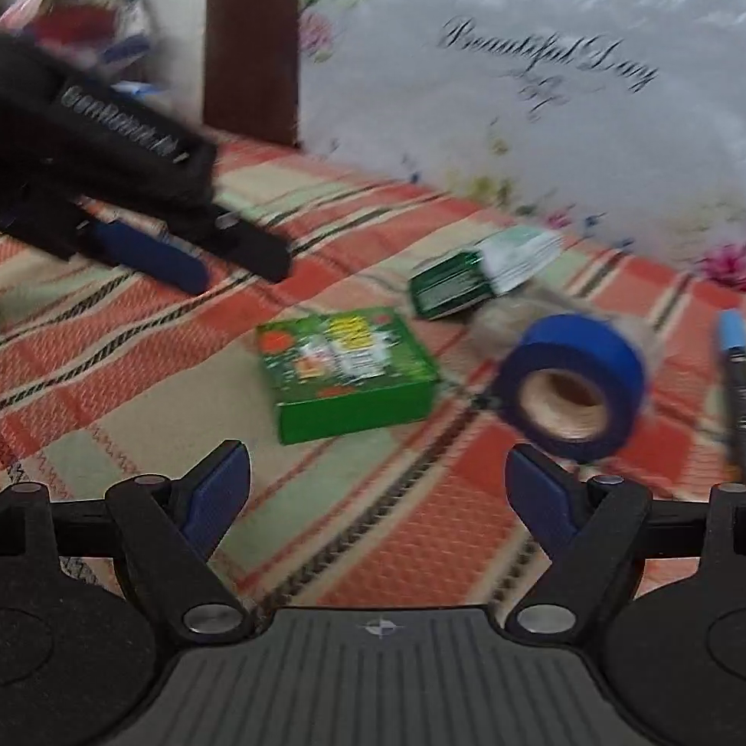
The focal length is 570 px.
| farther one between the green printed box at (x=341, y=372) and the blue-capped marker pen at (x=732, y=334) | blue-capped marker pen |
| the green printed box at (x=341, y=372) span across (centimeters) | 6.2 |
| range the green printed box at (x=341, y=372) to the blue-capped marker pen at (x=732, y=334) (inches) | 7.9 |
